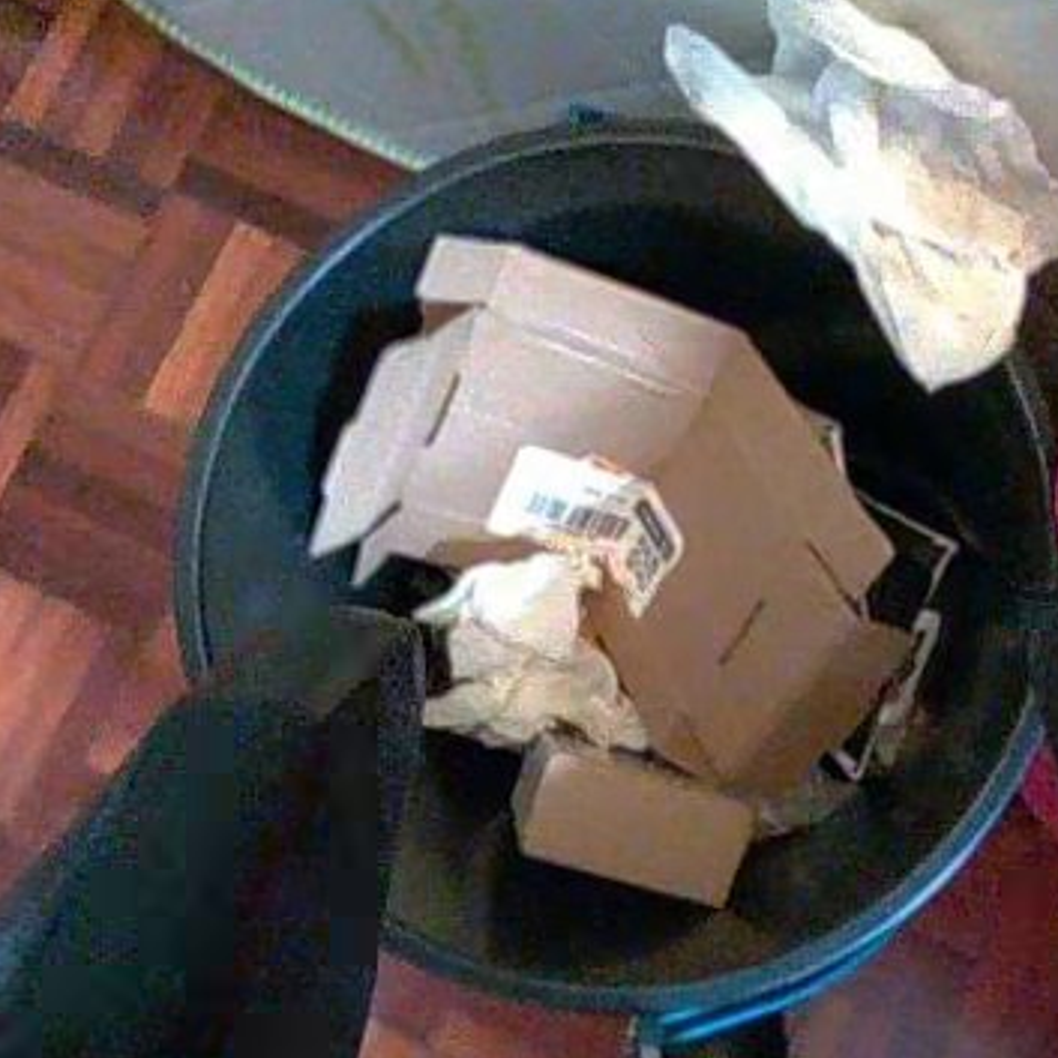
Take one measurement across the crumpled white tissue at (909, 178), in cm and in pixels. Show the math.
True size: about 13.2 cm
Edge pixels: (767, 5), (1021, 313)
Size in the image = sqrt((1021 - 767)^2 + (313 - 5)^2) = 399 px
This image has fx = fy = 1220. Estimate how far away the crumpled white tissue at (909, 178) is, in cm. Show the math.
Depth = focal length * true size / size in the image = 1220 * 13.2 / 399 = 40.4 cm
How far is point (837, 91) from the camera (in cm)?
39.7
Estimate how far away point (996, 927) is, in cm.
64.9
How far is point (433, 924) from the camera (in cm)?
40.2
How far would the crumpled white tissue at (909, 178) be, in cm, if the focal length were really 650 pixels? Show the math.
Depth = focal length * true size / size in the image = 650 * 13.2 / 399 = 21.5 cm
